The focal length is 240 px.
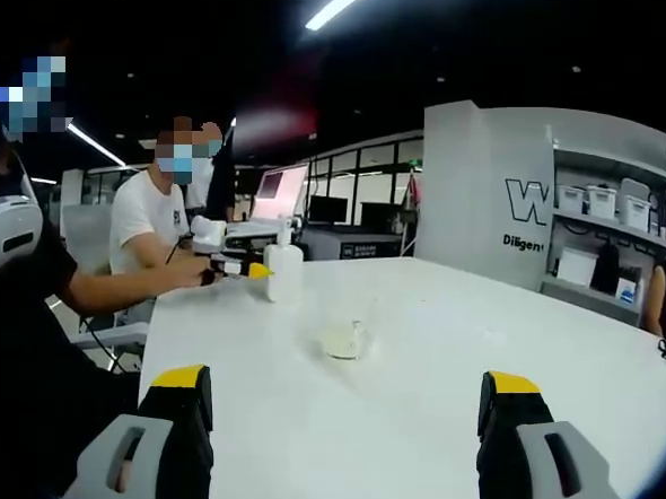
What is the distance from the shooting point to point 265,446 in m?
0.151

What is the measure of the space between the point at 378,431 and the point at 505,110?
3003mm

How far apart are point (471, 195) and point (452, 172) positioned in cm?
37.0

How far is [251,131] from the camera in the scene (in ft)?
2.933

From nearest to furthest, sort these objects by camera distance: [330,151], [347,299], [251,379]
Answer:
1. [251,379]
2. [347,299]
3. [330,151]

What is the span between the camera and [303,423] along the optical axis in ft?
0.616

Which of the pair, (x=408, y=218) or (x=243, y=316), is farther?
(x=408, y=218)

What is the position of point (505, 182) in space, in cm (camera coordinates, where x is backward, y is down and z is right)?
(-194.0, -73.2, 178.9)

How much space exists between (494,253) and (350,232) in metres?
1.622

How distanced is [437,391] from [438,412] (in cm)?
4.1

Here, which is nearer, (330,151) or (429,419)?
(429,419)

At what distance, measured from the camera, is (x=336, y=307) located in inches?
19.98

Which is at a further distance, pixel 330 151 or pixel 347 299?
pixel 330 151

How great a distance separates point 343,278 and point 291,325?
37.4 centimetres

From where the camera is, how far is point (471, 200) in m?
2.275

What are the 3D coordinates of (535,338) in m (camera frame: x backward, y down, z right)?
(-0.341, 0.182, 0.431)

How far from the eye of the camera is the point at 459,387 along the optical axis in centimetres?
23.9

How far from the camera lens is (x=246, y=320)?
408mm

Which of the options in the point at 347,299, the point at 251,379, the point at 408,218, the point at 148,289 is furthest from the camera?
the point at 408,218

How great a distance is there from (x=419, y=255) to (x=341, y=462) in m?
2.864

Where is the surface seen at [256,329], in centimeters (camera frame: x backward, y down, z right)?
(-38.1, 13.7, -13.3)

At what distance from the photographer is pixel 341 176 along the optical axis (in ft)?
13.571

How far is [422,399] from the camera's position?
226mm
